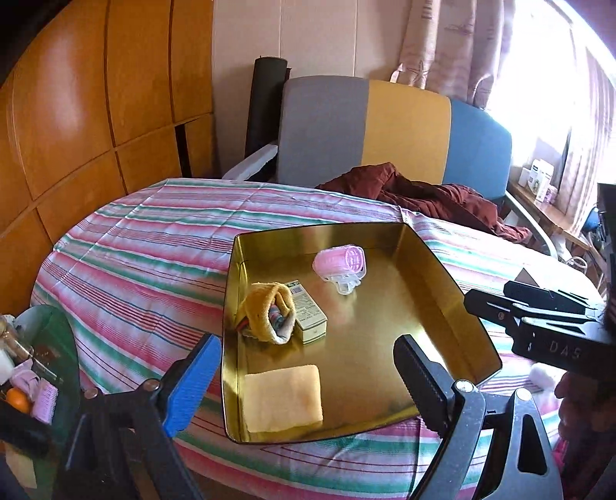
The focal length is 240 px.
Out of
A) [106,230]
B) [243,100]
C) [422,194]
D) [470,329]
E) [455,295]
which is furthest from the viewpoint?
[243,100]

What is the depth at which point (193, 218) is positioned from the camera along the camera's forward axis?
0.463 meters

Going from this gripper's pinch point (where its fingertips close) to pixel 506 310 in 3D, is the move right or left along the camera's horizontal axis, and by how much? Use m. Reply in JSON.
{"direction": "right", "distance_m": 0.133}

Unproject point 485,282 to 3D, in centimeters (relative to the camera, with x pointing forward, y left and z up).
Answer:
(33.8, -32.5, -2.5)

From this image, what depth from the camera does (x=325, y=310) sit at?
11.53 inches

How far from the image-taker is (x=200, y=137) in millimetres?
1046

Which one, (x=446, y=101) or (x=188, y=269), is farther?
(x=446, y=101)

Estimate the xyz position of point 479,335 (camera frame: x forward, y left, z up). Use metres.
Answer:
(0.208, -0.196, -0.075)

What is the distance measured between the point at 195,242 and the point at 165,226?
0.120m

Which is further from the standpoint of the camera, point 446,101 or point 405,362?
point 446,101

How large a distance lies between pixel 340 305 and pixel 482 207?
58.5cm

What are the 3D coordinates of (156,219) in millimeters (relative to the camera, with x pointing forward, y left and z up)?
(468, 354, 119)

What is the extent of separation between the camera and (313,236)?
35.3 cm

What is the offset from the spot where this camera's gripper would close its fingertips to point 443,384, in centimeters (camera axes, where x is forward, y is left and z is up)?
(-6.1, -5.1, -0.8)

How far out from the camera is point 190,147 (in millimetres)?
986

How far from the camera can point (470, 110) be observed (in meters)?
0.675

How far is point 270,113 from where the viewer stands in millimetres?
935

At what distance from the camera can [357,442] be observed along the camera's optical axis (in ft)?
0.566

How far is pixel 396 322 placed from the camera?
0.920 feet

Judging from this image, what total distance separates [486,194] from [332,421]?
1.146 meters

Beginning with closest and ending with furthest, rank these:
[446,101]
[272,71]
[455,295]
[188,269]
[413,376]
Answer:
[413,376] → [455,295] → [188,269] → [446,101] → [272,71]

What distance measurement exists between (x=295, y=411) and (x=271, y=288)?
0.114 metres

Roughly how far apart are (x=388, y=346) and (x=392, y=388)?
0.173 ft

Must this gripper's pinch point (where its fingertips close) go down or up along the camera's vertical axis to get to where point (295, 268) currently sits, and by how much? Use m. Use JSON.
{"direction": "up", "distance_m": 0.036}

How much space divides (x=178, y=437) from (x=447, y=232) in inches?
22.58

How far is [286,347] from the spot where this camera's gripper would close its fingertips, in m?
0.134

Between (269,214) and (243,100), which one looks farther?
(243,100)
